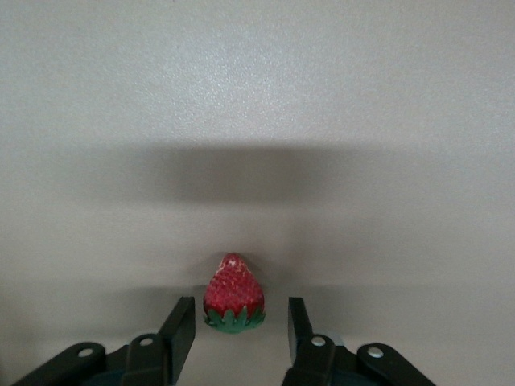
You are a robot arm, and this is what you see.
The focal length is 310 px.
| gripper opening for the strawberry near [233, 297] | 26 mm. |
